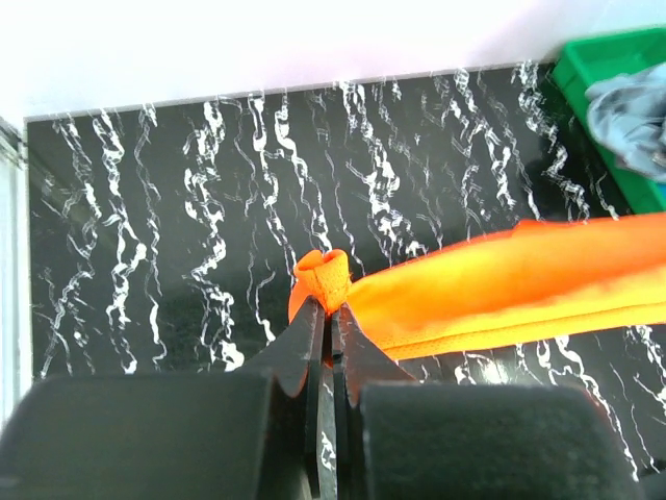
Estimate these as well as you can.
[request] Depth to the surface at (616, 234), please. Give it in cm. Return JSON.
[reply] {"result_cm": 21.5}
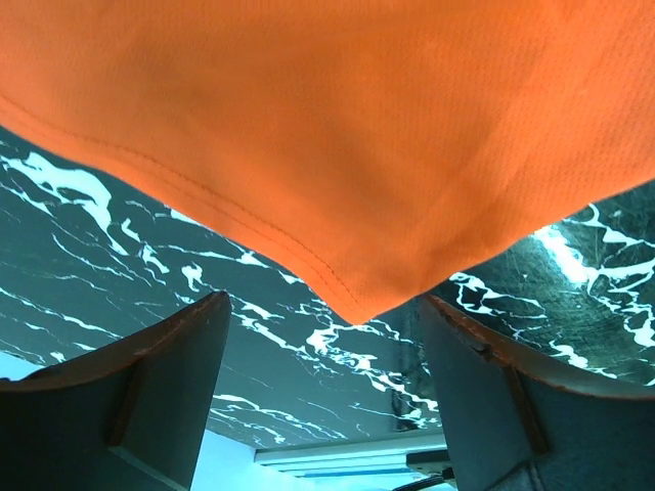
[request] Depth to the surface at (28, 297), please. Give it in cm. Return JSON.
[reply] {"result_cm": 23.1}
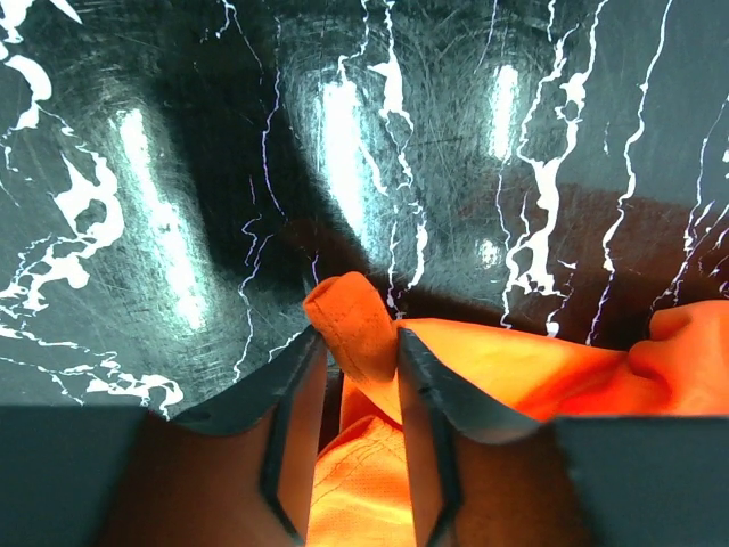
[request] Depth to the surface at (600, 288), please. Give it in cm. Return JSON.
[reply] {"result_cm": 20.3}
